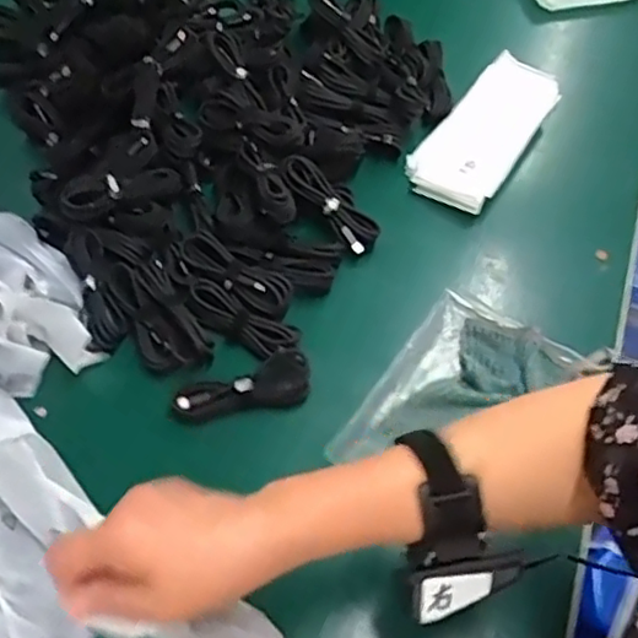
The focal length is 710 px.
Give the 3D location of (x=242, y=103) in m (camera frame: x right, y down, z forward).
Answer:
(-0.075, -0.210, 0.683)

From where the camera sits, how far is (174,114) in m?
0.696

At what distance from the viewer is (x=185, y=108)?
2.285ft

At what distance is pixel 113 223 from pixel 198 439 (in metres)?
0.219

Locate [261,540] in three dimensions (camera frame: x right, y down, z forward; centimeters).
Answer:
(-3.0, 11.6, 37.7)

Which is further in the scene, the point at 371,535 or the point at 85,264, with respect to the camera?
the point at 85,264

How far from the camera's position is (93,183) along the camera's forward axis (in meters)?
0.638

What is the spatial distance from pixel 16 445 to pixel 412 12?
760 mm

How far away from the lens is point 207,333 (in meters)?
0.628

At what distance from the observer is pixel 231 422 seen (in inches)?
23.08

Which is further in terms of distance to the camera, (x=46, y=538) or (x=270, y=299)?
(x=270, y=299)

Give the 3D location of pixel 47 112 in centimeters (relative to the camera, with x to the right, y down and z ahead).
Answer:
(-27.4, -20.8, 70.4)

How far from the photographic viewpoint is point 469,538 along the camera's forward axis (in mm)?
400

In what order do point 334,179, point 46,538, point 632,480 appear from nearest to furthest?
point 632,480 < point 46,538 < point 334,179

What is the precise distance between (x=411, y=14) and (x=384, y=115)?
328 mm

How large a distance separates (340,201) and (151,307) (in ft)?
0.647

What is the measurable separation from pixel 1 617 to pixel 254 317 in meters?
0.286

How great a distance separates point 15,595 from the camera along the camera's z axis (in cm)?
50.4

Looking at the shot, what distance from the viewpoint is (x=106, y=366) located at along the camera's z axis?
0.607 metres

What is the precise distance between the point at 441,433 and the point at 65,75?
541 millimetres

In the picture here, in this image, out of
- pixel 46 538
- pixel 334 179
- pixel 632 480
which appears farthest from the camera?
pixel 334 179

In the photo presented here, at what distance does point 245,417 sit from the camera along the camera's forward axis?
58.7 cm
